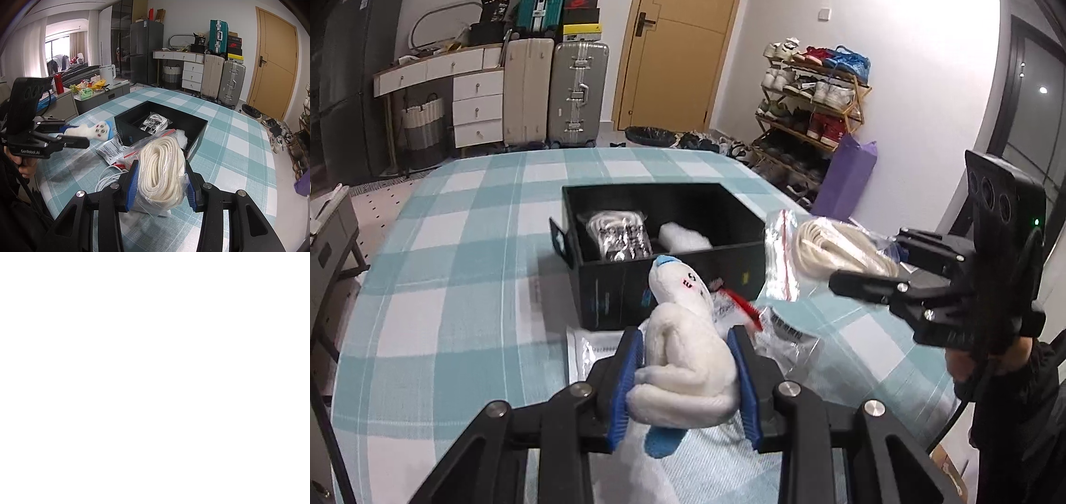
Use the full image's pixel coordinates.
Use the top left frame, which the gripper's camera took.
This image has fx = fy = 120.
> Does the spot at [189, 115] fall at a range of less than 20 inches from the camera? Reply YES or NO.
YES.
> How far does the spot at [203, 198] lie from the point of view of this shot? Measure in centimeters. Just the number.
7.0
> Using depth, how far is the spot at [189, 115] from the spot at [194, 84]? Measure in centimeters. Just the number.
177.9
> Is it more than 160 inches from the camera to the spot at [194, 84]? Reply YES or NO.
NO.
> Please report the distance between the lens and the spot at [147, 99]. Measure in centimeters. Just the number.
52.2
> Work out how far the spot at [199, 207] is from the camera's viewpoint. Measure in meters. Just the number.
0.065
